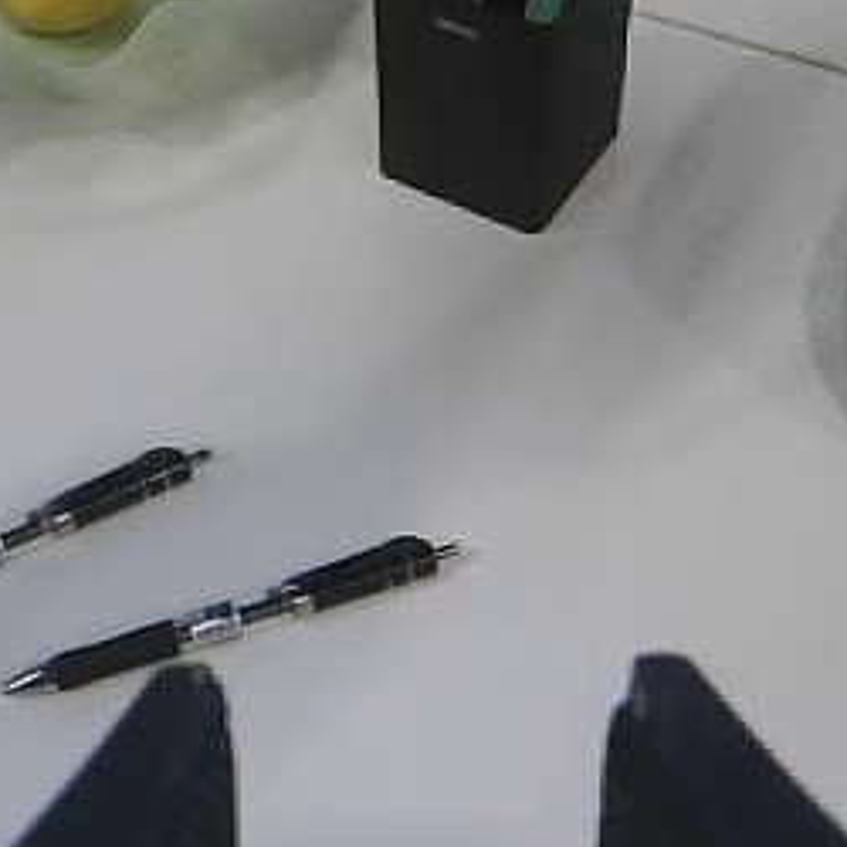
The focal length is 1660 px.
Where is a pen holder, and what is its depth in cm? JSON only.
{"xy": [496, 99], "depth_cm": 60.2}
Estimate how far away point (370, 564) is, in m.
0.532
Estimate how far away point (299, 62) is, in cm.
71.8
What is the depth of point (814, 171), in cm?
66.4
